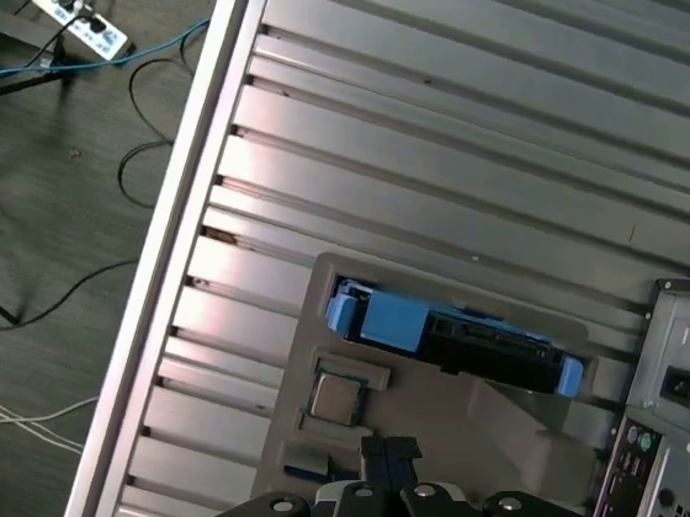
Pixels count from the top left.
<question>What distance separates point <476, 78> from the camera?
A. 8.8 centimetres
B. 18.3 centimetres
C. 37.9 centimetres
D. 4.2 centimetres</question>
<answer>C</answer>
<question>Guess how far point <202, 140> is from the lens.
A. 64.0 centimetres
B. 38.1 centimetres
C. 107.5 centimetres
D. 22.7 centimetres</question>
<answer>B</answer>
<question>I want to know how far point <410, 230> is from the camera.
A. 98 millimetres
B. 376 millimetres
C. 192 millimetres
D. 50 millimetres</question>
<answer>B</answer>
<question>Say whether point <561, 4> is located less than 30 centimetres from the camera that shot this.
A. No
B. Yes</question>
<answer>A</answer>
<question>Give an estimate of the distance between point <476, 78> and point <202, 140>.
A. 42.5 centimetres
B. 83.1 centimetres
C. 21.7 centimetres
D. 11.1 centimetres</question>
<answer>C</answer>
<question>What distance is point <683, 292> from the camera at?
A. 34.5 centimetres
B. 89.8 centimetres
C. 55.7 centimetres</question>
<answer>A</answer>
